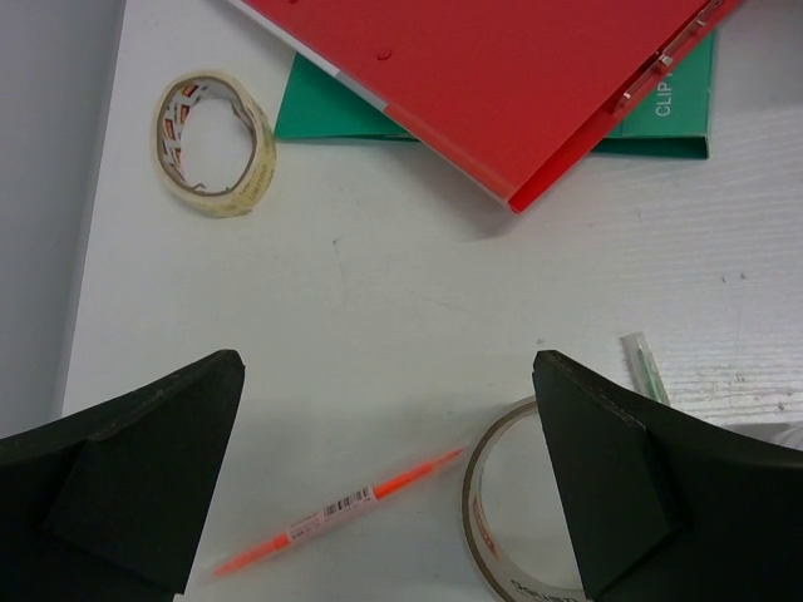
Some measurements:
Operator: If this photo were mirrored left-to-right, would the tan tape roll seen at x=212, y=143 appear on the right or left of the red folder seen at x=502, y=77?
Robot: right
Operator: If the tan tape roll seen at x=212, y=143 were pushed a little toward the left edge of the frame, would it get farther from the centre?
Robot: yes
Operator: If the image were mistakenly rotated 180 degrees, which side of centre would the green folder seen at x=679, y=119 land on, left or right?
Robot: left
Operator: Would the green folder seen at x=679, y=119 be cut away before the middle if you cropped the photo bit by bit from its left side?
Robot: no
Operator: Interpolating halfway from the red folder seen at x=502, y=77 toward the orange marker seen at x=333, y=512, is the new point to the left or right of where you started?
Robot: left
